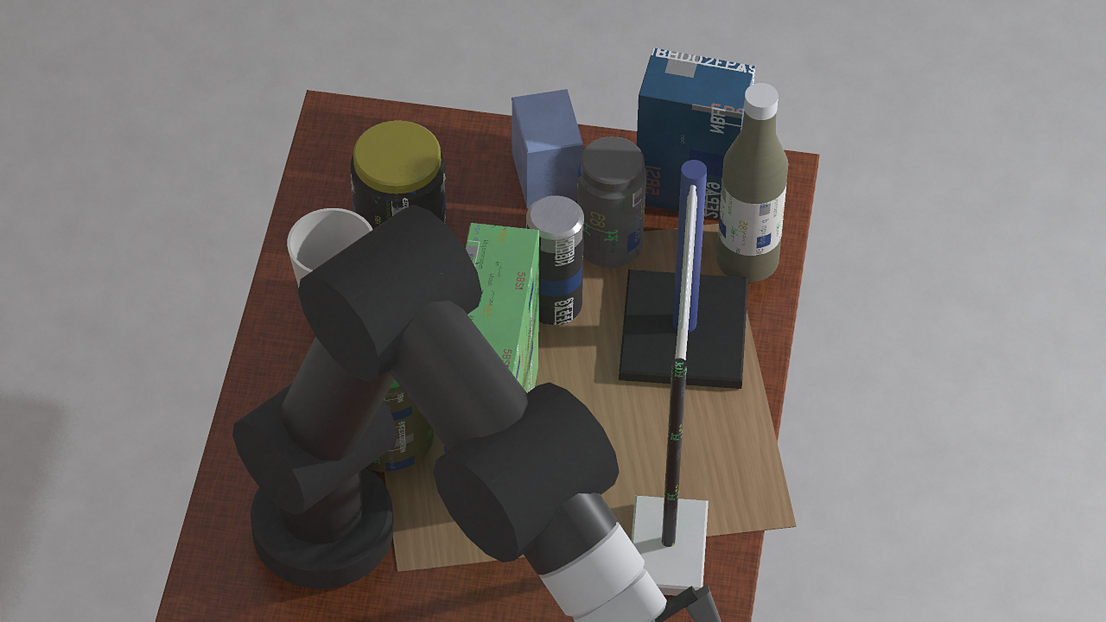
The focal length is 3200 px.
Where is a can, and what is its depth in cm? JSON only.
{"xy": [558, 257], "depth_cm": 293.0}
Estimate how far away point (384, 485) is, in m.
2.86
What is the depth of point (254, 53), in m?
4.16
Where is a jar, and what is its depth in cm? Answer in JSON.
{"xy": [397, 172], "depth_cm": 299.6}
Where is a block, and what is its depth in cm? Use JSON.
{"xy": [546, 145], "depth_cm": 304.3}
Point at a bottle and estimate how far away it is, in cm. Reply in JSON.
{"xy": [753, 192], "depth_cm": 294.4}
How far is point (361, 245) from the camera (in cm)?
244.1
